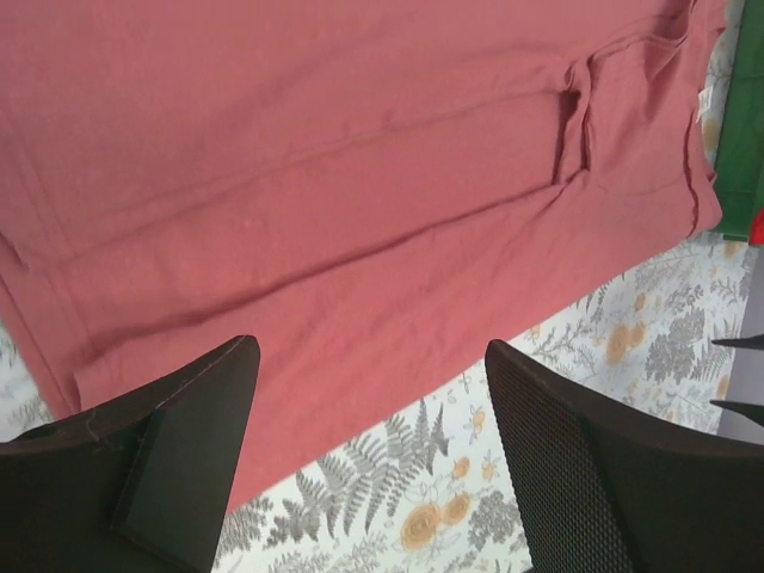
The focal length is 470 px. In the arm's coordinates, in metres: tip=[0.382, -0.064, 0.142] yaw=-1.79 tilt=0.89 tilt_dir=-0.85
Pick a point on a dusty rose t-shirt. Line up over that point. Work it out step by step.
Dusty rose t-shirt: pixel (373, 188)
Where the gripper would land: (233, 286)
Offset right in the image ≈ 0.087 m
Offset up in the image ≈ 0.051 m
Image right, in the arm's axes = (cos(yaw), sin(yaw)) = (cos(-1.79), sin(-1.79)) = (-0.217, -0.976)
Image up, in the arm's axes = (-sin(yaw), cos(yaw)) = (0.976, -0.217)
Move = offset right · image right + offset up · image up = 0.087 · (-0.217, -0.976) + 0.051 · (0.976, -0.217) = (0.031, -0.096) m
New position = tip + move = (0.382, -0.064) + (0.031, -0.096) = (0.413, -0.160) m
Length of the move = √(0.031² + (-0.096)²) = 0.101 m
Already lined up (within 0.02 m)? 0.101 ≥ 0.02, so no
